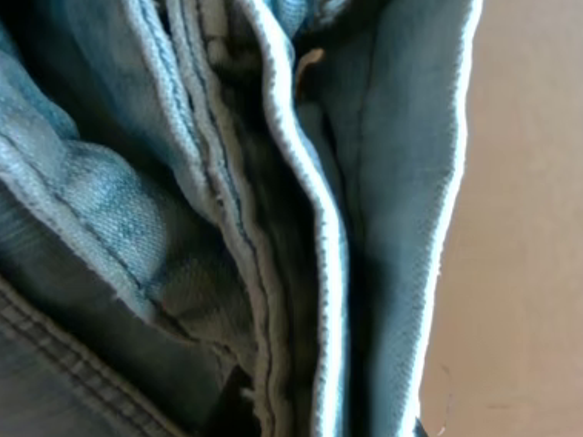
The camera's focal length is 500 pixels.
In this photo, of the spot at (x=531, y=286) and the spot at (x=577, y=405), the more distant one is the spot at (x=577, y=405).
Of the spot at (x=540, y=383) and the spot at (x=551, y=288), the one sitting further away is the spot at (x=540, y=383).
The estimated depth of the spot at (x=449, y=346) from the camera is 56.7 cm.
